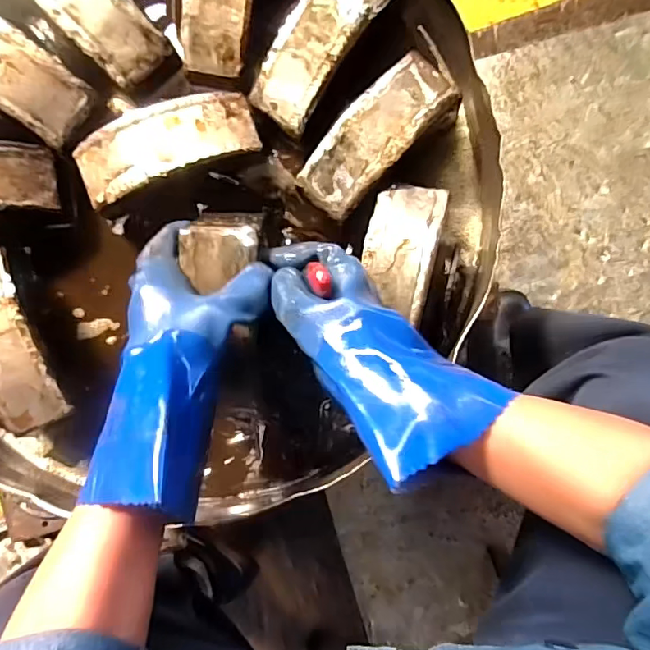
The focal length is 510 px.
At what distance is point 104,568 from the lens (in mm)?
311

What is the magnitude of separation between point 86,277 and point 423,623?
2.301ft

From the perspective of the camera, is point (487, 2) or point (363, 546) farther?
point (487, 2)

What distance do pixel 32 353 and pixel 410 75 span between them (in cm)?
40.2

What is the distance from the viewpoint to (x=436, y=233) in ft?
1.458

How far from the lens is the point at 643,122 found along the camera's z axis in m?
0.830

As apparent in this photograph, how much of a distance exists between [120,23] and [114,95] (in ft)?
0.202

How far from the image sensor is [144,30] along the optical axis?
484mm

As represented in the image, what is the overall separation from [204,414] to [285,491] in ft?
0.557

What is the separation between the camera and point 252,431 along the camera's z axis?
1.665ft

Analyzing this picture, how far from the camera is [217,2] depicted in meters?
0.479

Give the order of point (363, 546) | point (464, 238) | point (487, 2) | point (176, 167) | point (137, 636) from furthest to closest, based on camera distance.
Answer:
point (487, 2) > point (363, 546) > point (464, 238) > point (176, 167) > point (137, 636)

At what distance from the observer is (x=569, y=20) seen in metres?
0.842

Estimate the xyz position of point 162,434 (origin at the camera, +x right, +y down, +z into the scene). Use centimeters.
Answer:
(-9.8, 6.9, 31.4)

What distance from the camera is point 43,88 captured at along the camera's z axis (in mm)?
483

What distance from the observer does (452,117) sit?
0.491m

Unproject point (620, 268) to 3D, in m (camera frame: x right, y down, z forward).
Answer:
(0.478, -0.085, 0.813)

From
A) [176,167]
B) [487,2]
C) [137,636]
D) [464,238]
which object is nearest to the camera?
[137,636]

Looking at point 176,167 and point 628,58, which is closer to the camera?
point 176,167

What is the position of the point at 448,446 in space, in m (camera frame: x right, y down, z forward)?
(0.074, 0.074, 0.293)

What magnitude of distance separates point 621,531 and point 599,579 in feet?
0.241

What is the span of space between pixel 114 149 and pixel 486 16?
70.7 centimetres

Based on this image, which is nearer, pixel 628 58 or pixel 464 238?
pixel 464 238
